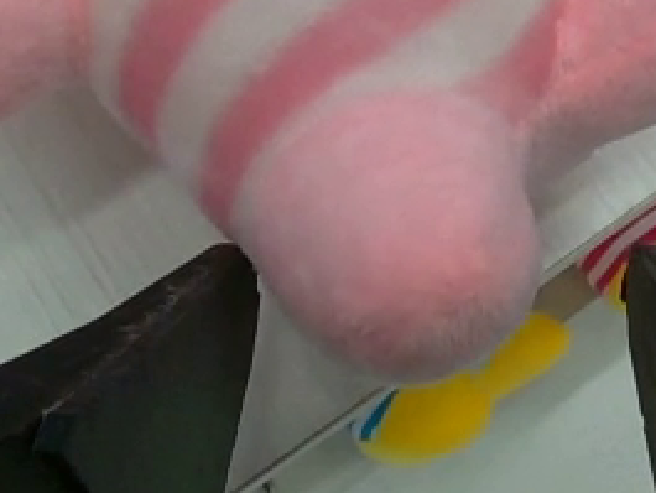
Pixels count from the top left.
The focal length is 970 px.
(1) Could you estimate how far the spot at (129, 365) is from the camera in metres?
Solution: 0.101 m
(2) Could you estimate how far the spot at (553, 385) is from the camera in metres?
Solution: 0.523 m
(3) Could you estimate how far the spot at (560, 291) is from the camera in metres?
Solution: 0.468 m
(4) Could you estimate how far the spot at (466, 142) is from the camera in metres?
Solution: 0.119 m
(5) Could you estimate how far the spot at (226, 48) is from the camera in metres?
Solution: 0.128 m
